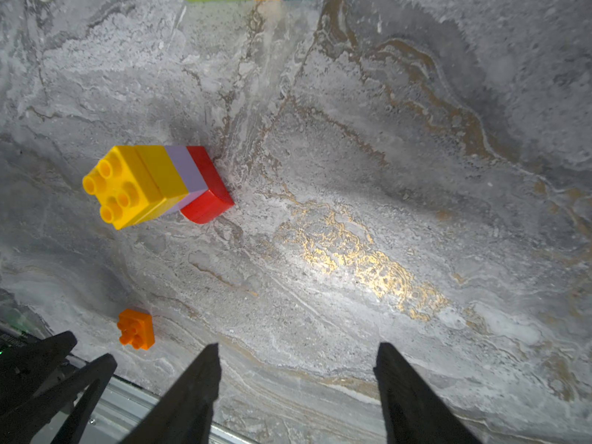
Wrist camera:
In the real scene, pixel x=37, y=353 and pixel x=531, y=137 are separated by 37cm, point to point.
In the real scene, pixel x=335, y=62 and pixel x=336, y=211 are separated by 9cm, point to point.
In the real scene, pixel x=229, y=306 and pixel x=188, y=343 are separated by 7cm, point to point.
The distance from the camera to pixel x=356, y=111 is 15cm.
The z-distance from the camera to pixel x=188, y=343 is 24cm.
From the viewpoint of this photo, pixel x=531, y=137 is 13cm away.
